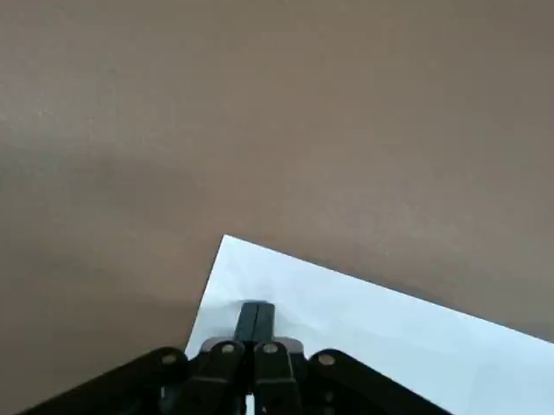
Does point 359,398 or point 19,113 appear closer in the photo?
point 359,398

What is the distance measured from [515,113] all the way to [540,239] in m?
0.067

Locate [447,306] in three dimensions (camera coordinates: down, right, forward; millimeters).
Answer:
(50, 86, 168)

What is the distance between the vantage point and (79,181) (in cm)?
14.6

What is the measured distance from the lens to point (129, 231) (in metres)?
0.149

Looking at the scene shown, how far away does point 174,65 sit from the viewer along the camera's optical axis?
0.151 m

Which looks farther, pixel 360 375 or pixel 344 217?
pixel 344 217

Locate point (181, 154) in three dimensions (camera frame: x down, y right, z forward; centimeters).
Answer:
(-2.4, -4.3, 15.2)

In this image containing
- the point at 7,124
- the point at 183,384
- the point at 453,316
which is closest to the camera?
the point at 183,384

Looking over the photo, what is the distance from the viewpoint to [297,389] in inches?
3.22

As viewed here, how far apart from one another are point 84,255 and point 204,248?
2.02 inches

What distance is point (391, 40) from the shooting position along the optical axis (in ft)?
0.539

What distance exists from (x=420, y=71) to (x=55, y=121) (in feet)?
0.557

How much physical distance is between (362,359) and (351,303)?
2.8 cm

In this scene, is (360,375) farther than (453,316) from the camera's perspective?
No

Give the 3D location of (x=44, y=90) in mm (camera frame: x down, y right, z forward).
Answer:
(-50, -99, 144)

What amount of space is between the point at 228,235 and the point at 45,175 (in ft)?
0.270

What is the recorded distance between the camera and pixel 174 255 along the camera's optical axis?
15.1 cm

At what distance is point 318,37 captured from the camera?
160 mm

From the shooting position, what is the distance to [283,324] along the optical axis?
0.155 meters

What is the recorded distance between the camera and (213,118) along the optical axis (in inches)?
6.04

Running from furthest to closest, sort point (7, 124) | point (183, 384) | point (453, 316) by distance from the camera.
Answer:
point (453, 316), point (7, 124), point (183, 384)
